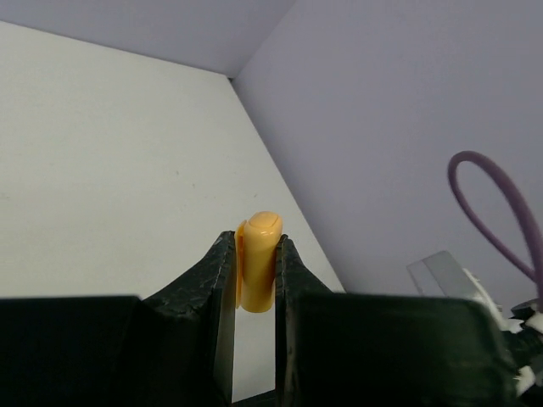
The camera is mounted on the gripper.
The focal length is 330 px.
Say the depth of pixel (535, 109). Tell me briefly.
Pixel (535, 109) sits about 0.532 meters away.
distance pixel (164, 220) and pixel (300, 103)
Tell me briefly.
I get 0.457 meters.
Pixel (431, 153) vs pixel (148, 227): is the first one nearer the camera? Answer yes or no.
no
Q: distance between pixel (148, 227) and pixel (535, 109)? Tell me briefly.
I'd say 0.641 meters.
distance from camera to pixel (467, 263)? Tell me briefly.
Maybe 0.625 meters.
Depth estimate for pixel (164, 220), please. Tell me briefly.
It's 0.525 meters away.
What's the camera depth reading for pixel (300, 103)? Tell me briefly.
Depth: 0.805 meters.
